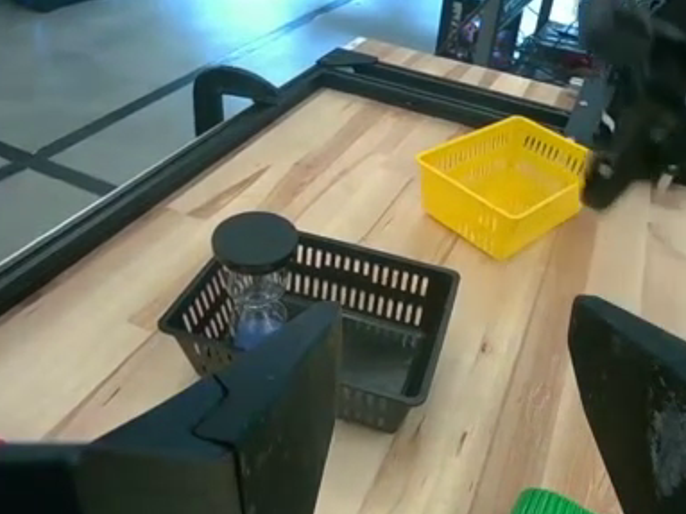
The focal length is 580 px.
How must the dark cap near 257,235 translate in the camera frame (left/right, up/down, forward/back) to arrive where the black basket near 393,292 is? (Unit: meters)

right: 0.072 meters, then down: 0.041 meters, then forward: 0.081 meters

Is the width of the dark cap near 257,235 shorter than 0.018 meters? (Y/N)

N

